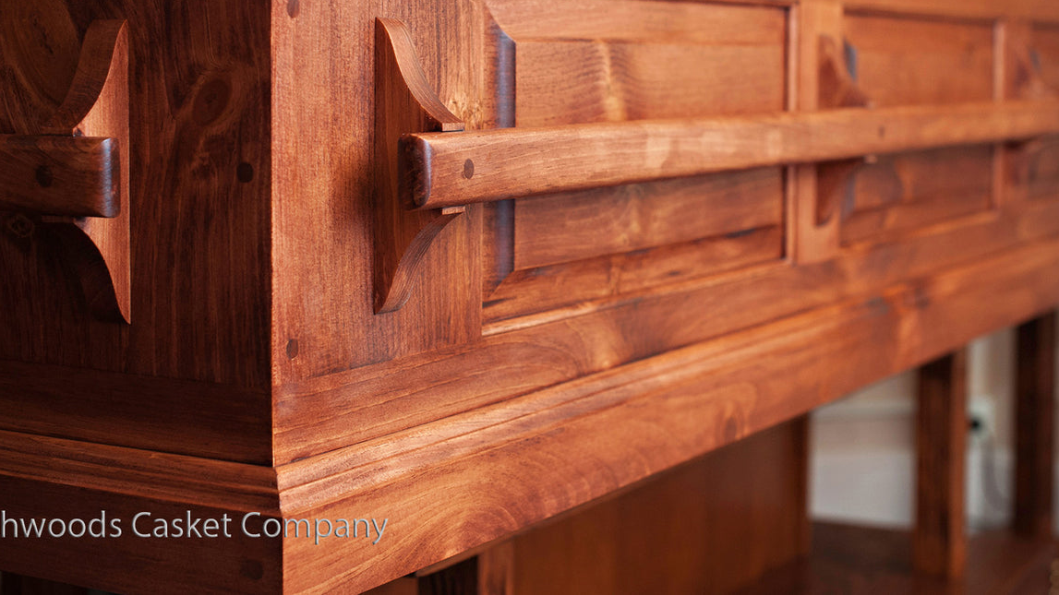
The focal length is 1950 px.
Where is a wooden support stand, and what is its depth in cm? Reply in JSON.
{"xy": [940, 469], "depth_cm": 281.1}
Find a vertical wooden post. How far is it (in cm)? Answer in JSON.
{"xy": [1036, 427], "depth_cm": 358.2}
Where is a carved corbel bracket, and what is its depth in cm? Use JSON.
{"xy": [99, 120], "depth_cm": 149.3}
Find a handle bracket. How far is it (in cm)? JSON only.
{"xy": [390, 179], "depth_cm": 156.8}
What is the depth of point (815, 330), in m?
2.13
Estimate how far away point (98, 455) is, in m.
1.52
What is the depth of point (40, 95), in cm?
153.8
